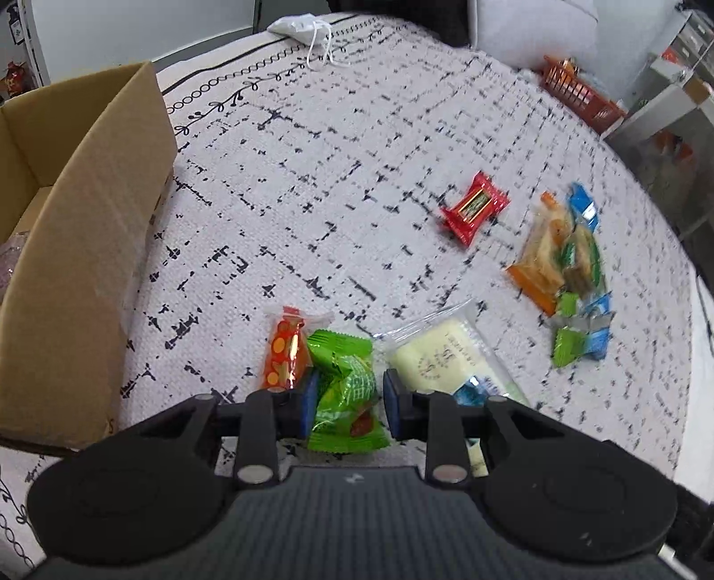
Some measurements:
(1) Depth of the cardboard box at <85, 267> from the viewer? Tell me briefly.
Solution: Approximately 4.1 inches.
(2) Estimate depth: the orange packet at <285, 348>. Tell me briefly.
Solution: Roughly 5.9 inches from the viewpoint.
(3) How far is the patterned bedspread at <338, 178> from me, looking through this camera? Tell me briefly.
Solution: Roughly 9.2 inches.
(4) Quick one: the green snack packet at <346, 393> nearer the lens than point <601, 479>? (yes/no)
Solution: No
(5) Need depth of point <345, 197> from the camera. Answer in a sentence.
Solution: The camera is 8.9 inches from point <345, 197>.
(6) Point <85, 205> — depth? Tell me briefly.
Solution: Around 4.0 inches.
